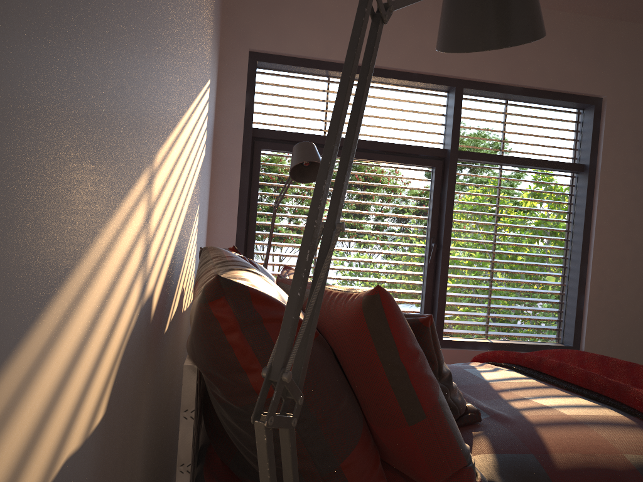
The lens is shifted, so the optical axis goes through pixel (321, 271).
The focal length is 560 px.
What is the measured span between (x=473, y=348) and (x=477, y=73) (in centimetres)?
198

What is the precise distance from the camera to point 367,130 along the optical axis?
4.02m

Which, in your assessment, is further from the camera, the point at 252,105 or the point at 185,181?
the point at 252,105

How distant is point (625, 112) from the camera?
414 cm

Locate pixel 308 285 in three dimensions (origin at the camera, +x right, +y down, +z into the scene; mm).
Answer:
(-37, 40, 1610)

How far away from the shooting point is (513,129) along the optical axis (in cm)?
419

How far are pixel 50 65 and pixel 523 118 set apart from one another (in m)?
4.24

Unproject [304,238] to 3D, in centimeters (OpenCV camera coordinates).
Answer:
(-1, -3, 47)

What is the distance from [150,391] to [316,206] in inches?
38.3

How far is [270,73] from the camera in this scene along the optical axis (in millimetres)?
3885

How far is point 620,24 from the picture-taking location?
13.5ft

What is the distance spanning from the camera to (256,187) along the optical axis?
12.7 ft

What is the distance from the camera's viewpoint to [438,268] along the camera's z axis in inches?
160

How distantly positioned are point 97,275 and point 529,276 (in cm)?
403

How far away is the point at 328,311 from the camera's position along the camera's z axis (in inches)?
53.8

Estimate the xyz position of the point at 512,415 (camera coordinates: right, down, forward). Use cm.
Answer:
(63, 48, 184)

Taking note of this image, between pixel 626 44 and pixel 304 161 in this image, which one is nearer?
pixel 304 161

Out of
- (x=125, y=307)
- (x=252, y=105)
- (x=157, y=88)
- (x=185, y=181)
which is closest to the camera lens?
(x=125, y=307)

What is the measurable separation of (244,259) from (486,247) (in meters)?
2.86

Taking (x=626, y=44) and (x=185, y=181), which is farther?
(x=626, y=44)

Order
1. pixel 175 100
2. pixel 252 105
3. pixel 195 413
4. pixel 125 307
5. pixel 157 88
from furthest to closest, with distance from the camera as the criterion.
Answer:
pixel 252 105 → pixel 175 100 → pixel 195 413 → pixel 157 88 → pixel 125 307

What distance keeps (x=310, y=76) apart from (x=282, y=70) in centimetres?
20

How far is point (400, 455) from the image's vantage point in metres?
1.33
